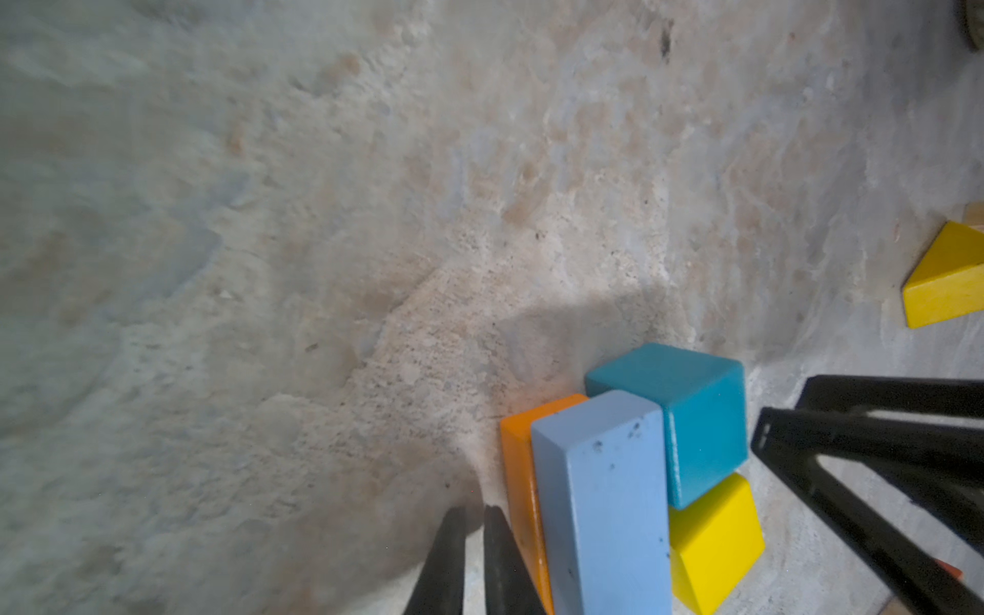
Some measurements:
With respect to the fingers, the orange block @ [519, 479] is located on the right.
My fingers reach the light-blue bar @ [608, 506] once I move 31 millimeters right, 19 millimeters up and 9 millimeters back.
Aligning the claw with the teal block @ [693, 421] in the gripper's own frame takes 56 millimeters right and 29 millimeters up.
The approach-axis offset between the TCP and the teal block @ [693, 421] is 5 millimeters.
